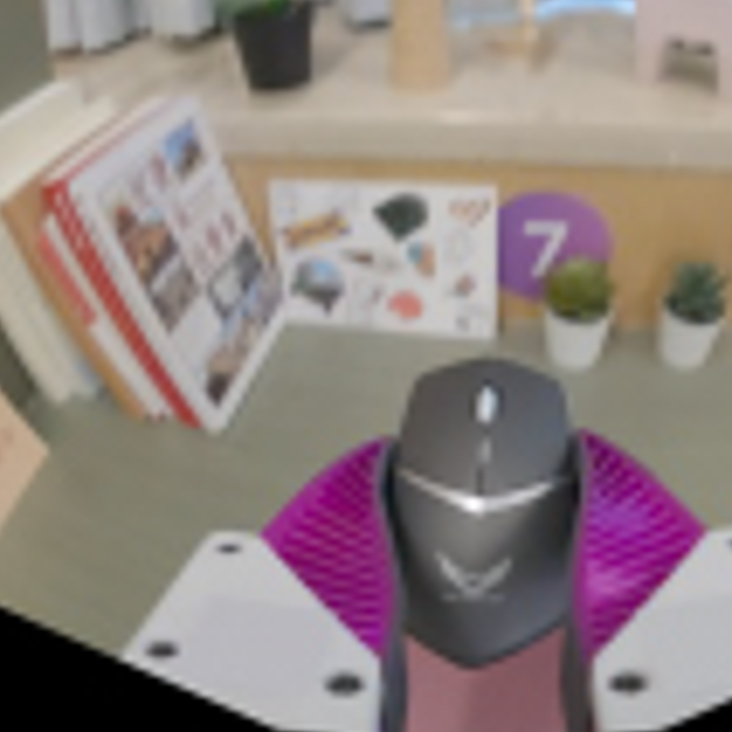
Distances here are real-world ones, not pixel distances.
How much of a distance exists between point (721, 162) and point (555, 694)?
424mm

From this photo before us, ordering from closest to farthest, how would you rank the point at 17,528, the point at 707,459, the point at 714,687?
the point at 714,687 → the point at 707,459 → the point at 17,528

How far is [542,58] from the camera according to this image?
547mm

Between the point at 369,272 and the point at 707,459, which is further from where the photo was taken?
the point at 369,272

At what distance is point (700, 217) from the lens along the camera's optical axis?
1.479 ft

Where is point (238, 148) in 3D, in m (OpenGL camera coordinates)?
(-0.124, 0.194, -0.529)

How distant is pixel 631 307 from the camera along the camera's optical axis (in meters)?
0.533

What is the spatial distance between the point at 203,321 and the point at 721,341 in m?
0.479

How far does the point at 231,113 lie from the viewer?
0.516 meters

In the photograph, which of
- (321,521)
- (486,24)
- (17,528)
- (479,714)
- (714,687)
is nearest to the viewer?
(714,687)

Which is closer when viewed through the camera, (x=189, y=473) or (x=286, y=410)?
(x=189, y=473)

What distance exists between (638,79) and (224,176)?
0.403m

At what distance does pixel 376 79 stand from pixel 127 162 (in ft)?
0.852

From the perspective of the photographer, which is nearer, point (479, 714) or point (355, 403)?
point (479, 714)

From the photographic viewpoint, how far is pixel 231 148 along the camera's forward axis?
531mm

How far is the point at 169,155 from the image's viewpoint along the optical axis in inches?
18.42

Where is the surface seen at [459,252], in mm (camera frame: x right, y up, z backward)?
(83, 101, -528)

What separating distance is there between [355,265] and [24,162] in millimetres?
323

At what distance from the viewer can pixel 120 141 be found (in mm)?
427

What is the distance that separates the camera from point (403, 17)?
0.459 metres

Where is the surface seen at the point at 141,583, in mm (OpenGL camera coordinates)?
(-177, -178, -424)

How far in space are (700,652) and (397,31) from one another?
523 millimetres

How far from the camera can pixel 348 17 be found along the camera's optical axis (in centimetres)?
68.6
